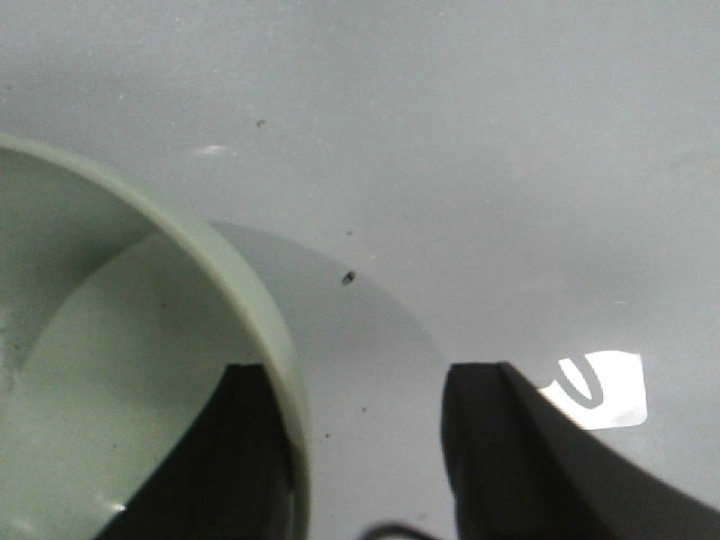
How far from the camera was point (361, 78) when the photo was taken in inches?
6.05

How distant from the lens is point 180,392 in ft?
0.546

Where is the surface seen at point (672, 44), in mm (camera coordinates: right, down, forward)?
(80, -54, 141)

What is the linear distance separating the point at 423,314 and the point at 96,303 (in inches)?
3.83

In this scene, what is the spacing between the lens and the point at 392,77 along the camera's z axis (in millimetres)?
153

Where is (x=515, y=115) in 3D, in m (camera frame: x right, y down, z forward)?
(0.043, -0.038, 0.149)

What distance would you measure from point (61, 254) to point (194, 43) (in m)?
0.071

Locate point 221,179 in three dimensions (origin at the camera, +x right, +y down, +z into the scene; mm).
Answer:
(-40, -23, 163)

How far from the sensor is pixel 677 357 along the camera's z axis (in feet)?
0.498

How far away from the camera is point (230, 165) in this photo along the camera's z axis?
162mm

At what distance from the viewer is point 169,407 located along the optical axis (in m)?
0.168

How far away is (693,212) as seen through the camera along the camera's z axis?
0.146m

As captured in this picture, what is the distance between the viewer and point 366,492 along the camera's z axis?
0.172 meters

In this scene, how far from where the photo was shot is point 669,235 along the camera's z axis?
147mm

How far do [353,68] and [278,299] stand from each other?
7.0 centimetres

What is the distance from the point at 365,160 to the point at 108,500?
0.432 ft

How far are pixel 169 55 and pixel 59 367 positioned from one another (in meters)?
0.100
